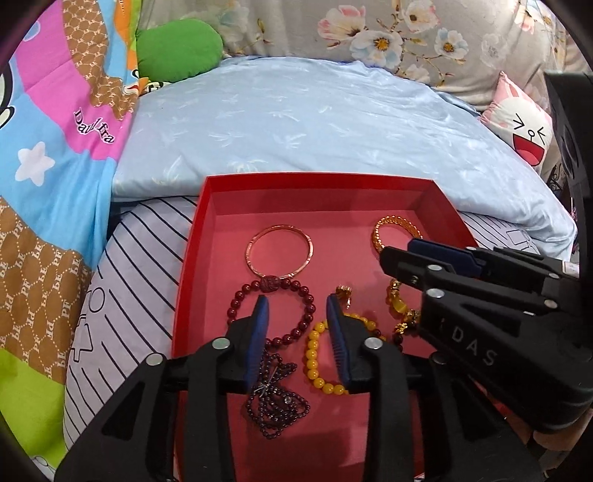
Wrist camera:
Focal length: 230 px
Prompt: Which is nearer to the camera, would you say: point (223, 55) or point (437, 118)?
Response: point (437, 118)

Prompt: What's the camera depth reading for point (335, 107), in centimetres? No need to be exact.
Response: 36

Prompt: Can you measure point (376, 188) to point (437, 118), in centimetres? No need to be exact.
Response: 47

Prompt: quick q: point (389, 198) farther from cam than point (263, 85)? Return a boolean.
Response: False

